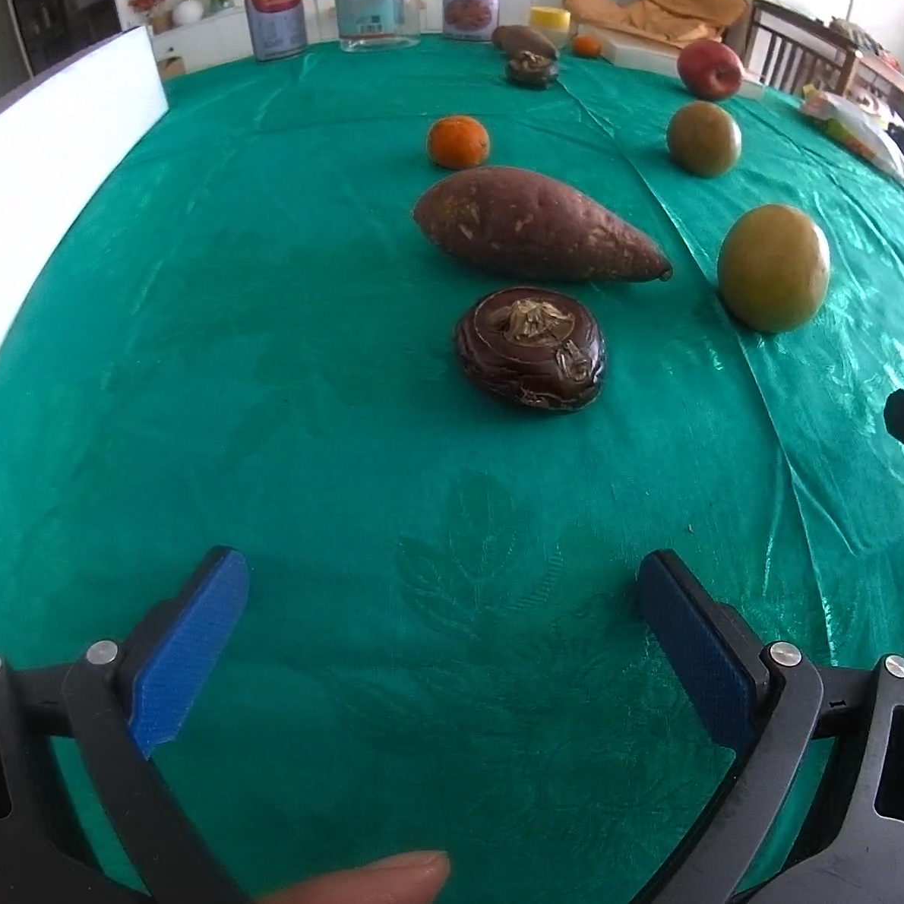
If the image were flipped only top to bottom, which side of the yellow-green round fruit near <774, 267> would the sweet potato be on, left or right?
left

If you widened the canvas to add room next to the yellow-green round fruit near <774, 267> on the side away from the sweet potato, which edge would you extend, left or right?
right

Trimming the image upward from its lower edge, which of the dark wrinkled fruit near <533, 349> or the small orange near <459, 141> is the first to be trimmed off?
the dark wrinkled fruit

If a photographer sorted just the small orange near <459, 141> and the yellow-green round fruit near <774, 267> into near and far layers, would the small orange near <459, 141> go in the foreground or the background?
the background

